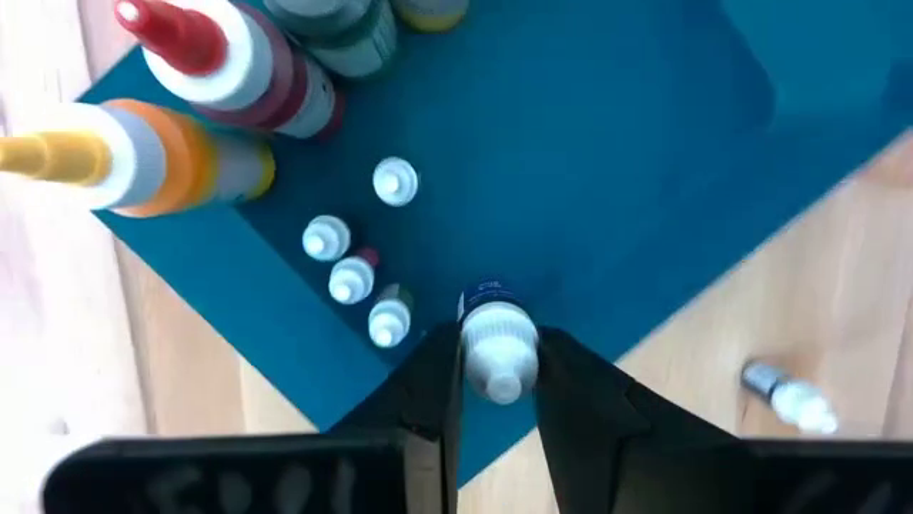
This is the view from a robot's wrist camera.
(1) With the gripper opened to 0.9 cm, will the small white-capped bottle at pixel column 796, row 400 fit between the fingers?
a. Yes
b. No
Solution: b.
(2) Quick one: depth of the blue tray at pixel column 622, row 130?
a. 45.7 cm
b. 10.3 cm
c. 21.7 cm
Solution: c.
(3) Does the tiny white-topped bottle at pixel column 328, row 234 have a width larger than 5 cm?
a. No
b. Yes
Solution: a.
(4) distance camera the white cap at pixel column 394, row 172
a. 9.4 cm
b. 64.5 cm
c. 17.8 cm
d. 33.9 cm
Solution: c.
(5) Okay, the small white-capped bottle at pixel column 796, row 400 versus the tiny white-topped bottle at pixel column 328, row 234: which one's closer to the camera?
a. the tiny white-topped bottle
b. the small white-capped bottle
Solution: a.
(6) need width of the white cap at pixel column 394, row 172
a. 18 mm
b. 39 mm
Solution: a.
